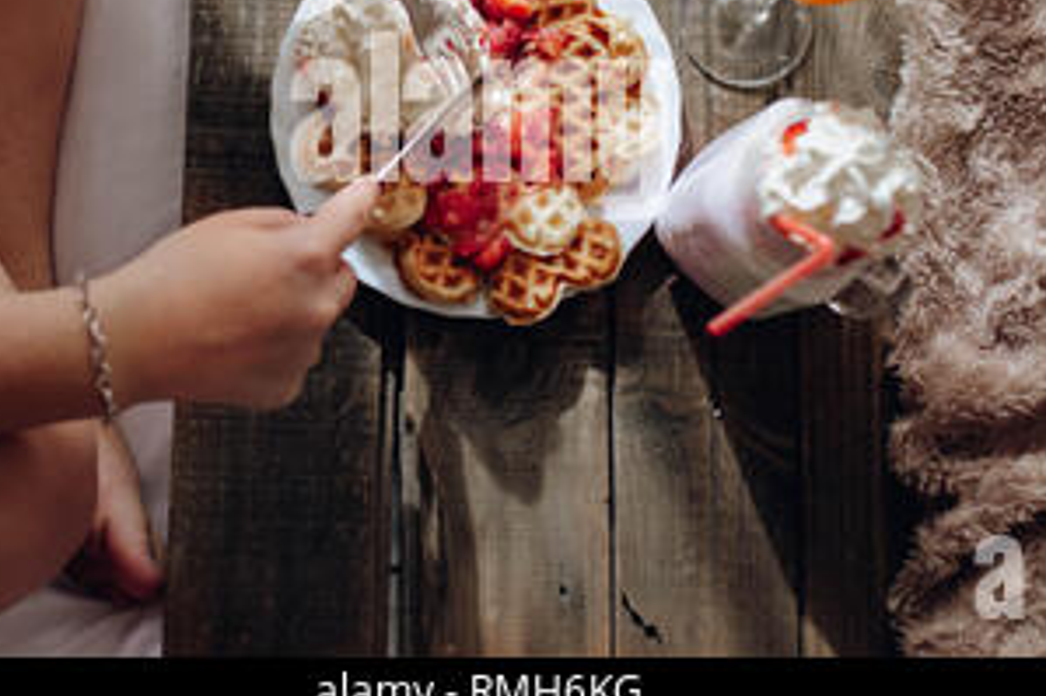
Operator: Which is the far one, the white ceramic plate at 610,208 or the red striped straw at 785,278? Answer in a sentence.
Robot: Of the white ceramic plate at 610,208 and the red striped straw at 785,278, the more remote from the camera is the white ceramic plate.
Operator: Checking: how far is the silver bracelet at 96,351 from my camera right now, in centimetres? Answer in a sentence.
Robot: The silver bracelet at 96,351 lies at roughly 68.1 centimetres from the camera.
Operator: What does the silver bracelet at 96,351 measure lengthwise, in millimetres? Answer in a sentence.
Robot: End to end, the silver bracelet at 96,351 spans about 71 millimetres.
